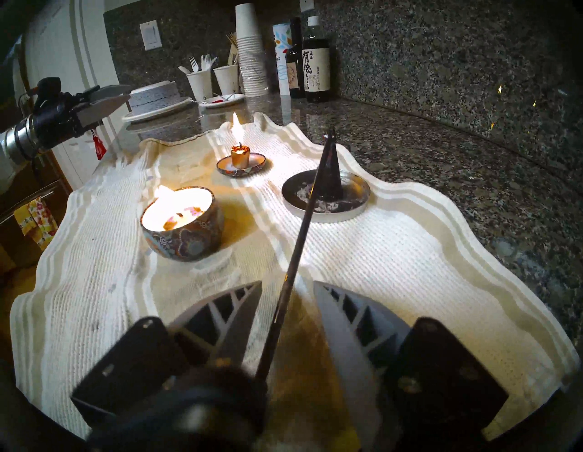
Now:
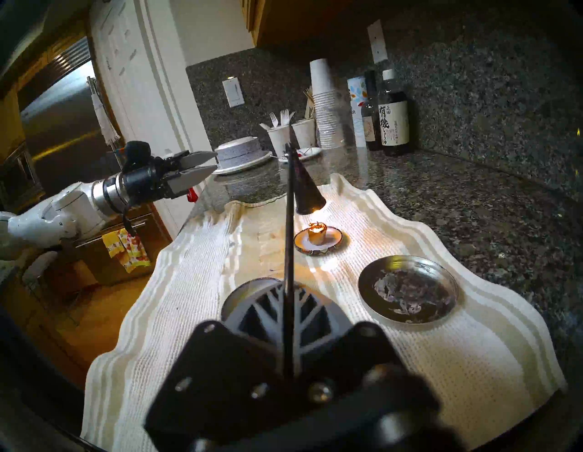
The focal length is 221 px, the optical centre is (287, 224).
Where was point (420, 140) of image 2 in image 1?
[340, 89]
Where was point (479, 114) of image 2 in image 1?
[396, 62]
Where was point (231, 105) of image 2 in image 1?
[147, 48]
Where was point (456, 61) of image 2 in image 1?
[378, 13]
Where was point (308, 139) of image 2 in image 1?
[231, 85]
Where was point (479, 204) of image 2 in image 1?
[389, 137]
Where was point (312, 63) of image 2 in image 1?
[237, 7]
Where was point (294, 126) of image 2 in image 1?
[216, 70]
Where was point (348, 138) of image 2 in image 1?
[272, 86]
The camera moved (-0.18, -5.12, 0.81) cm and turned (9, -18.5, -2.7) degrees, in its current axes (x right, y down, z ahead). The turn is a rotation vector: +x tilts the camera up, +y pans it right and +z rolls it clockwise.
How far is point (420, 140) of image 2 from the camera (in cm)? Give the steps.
Match in image 1: (340, 89)
Lens distortion: too large to triangulate
Depth ≈ 53.2 cm
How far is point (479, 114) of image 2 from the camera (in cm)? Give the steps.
Match in image 1: (396, 62)
Lens distortion: too large to triangulate
Depth ≈ 34.0 cm
